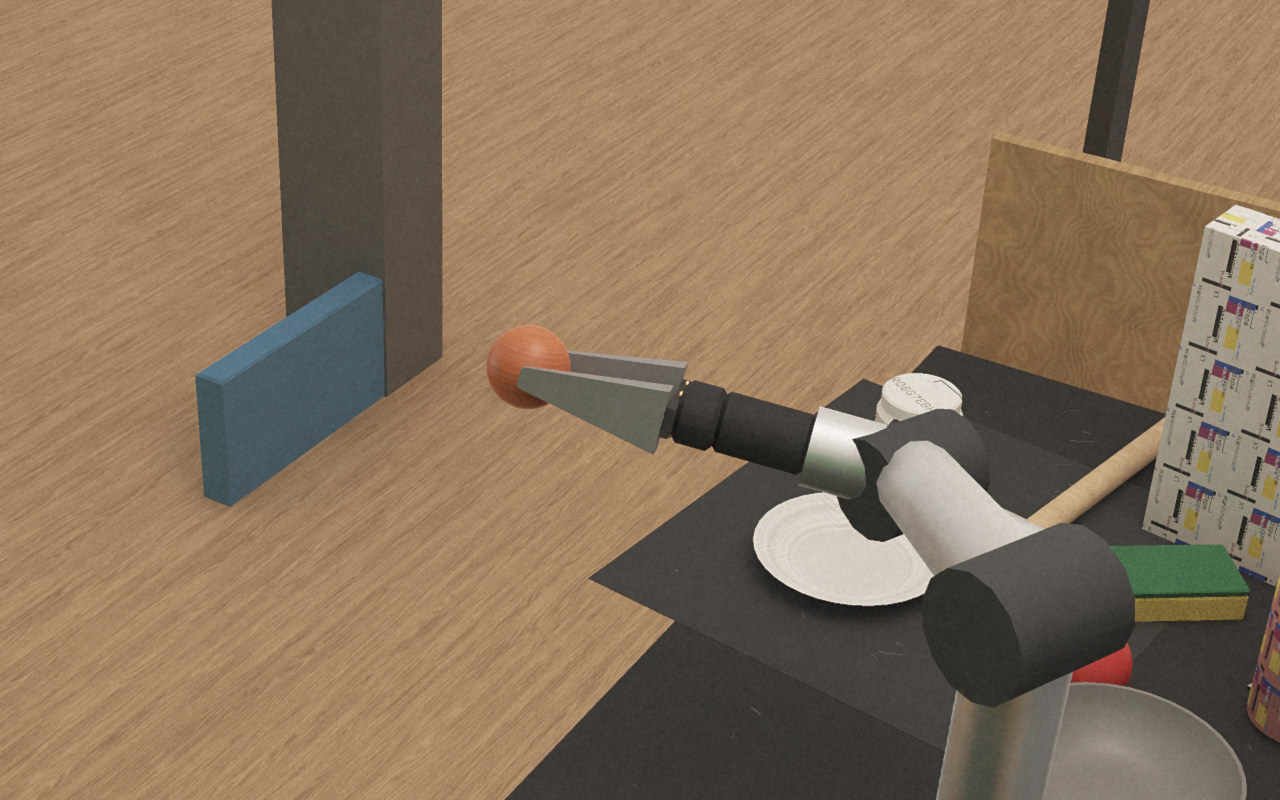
Compared with the ball seen at (520,355), the plate seen at (836,555) is farther from the lens by 0.36 m.
The camera is separated from the spot at (137,283) by 3.86 m.
The z-distance from the camera to the spot at (1186,590) is 1.66 m.
Measured in 3D, the distance from the sponge seen at (1184,582) to the plate seen at (836,555) is 0.28 m.
Between the spot at (362,437) and the sponge seen at (1184,582), the one closer to the camera is the sponge seen at (1184,582).
The spot at (1082,379) lies at roughly 2.11 m from the camera.
